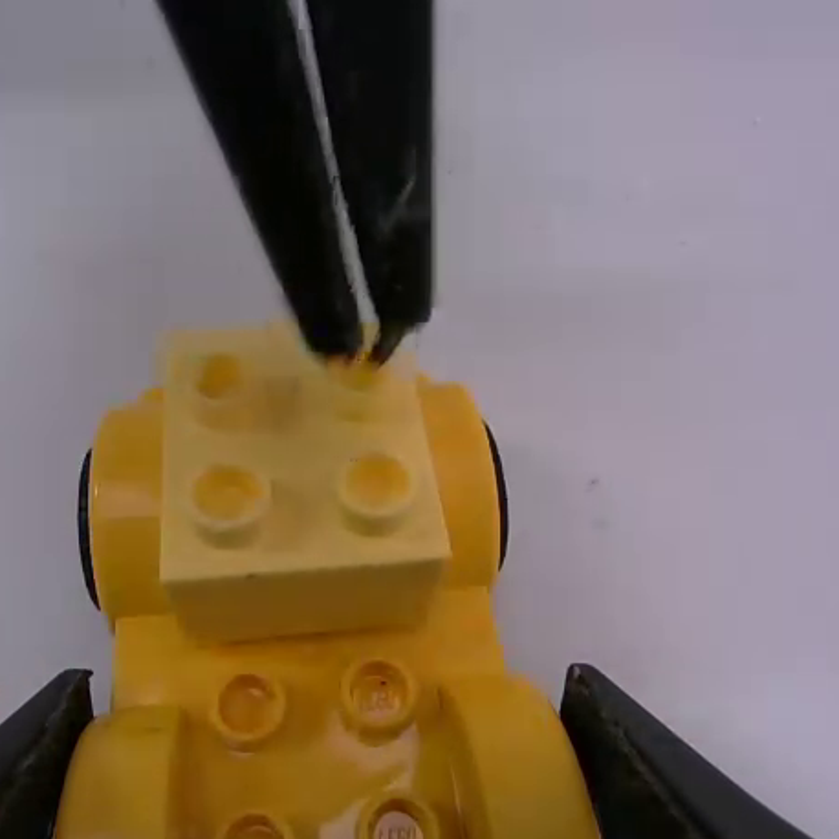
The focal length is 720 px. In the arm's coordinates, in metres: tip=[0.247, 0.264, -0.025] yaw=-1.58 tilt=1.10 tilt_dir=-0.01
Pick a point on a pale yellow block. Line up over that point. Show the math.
Pale yellow block: at (301, 537)
Where the gripper would land: (335, 711)
Error right in the picture ≈ -0.004 m
Error up in the picture ≈ 0.012 m
Picture right, in the arm's axes = (cos(yaw), sin(yaw)) = (cos(-1.58), sin(-1.58)) = (-0.009, -1.000)
Picture up, in the arm's axes = (-sin(yaw), cos(yaw)) = (1.000, -0.009)
Move = error right × picture right + error up × picture up = -0.004 × (-0.009, -1.000) + 0.012 × (1.000, -0.009) = (0.012, 0.004) m
Target = tip + move = (0.247, 0.264) + (0.012, 0.004) = (0.259, 0.268) m
Distance to move = √(0.012² + 0.004²) = 0.013 m
Lined up before the move (within 0.02 m)? 0.013 < 0.02, so yes
